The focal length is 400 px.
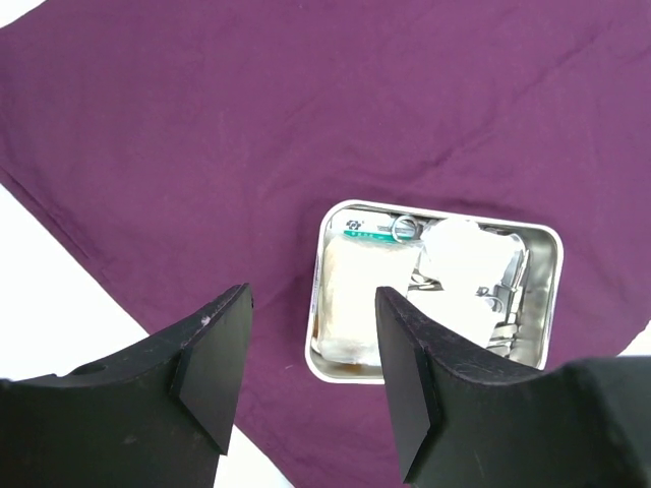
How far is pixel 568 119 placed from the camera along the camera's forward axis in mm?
411

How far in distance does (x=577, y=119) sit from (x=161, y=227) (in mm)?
429

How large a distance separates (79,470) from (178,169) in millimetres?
320

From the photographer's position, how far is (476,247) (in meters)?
0.359

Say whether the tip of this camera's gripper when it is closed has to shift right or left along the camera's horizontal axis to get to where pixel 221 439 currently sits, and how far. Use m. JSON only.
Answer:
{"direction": "left", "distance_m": 0.024}

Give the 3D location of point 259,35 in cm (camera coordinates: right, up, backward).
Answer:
(-6.0, 18.9, -34.8)

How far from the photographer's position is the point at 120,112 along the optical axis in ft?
1.084

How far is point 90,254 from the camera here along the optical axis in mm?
337

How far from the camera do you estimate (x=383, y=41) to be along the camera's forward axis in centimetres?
36.7

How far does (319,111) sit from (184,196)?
0.469 feet

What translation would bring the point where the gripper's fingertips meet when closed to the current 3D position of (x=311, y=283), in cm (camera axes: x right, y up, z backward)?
(-1.0, -1.5, -22.6)

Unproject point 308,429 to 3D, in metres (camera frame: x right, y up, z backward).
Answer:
(-0.019, -0.178, -0.392)

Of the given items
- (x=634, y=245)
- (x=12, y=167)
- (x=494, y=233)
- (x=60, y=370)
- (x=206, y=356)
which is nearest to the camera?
(x=206, y=356)

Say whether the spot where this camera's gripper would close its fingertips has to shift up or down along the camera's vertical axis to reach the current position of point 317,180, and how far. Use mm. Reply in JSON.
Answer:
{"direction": "up", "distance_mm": 80}

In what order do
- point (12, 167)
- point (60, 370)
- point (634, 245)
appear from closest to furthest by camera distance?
1. point (12, 167)
2. point (60, 370)
3. point (634, 245)

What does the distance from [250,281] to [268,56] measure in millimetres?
201

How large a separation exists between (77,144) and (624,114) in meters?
0.538

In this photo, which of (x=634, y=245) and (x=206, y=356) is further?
(x=634, y=245)

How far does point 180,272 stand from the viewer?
35.3 centimetres

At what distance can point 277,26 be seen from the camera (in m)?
0.350

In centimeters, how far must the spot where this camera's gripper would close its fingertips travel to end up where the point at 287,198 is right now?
22.6

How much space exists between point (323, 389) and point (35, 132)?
33.8 cm

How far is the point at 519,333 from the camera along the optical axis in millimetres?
417

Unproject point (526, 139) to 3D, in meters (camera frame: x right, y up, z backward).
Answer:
(0.203, 0.113, -0.404)

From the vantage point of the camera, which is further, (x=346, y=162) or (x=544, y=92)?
(x=544, y=92)

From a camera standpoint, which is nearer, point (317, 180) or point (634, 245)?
point (317, 180)

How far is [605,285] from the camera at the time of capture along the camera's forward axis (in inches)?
17.42
